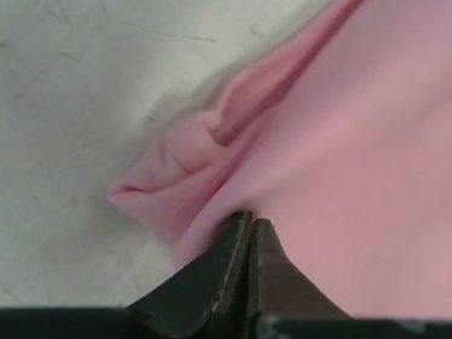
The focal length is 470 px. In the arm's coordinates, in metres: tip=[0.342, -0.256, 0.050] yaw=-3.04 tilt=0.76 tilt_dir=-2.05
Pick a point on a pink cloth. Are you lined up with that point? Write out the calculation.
Pink cloth: at (432, 144)
Where the gripper would land, going straight down: (237, 216)
Error right in the picture ≈ 0.104 m
Error up in the picture ≈ 0.012 m
Picture right, in the arm's axes = (cos(yaw), sin(yaw)) = (cos(-3.04), sin(-3.04)) = (-0.995, -0.101)
Picture up, in the arm's axes = (-sin(yaw), cos(yaw)) = (0.101, -0.995)
Move = error right × picture right + error up × picture up = 0.104 × (-0.995, -0.101) + 0.012 × (0.101, -0.995) = (-0.102, -0.022) m
Target = tip + move = (0.342, -0.256) + (-0.102, -0.022) = (0.240, -0.278) m
Distance to move = √((-0.102)² + (-0.022)²) = 0.104 m
Lined up (within 0.02 m)? 0.104 ≥ 0.02, so no
